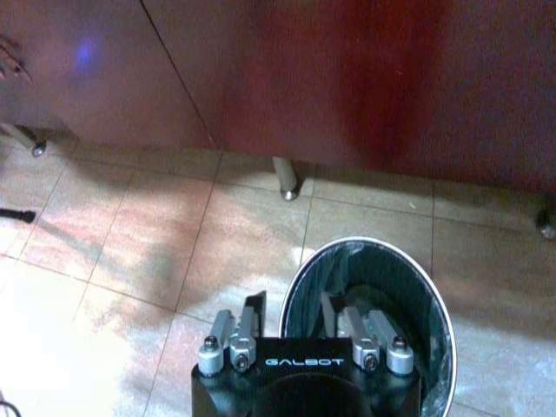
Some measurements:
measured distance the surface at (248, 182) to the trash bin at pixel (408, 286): 0.530 metres
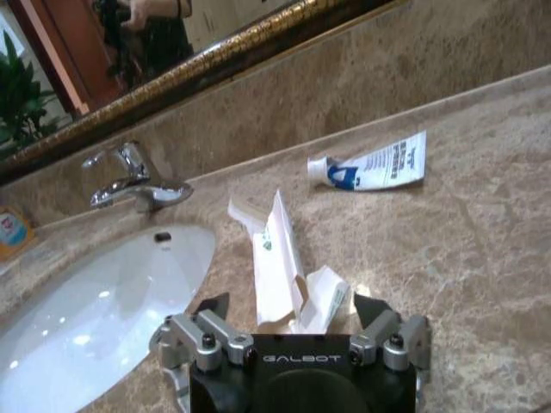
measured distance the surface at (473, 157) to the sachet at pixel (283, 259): 0.234 metres
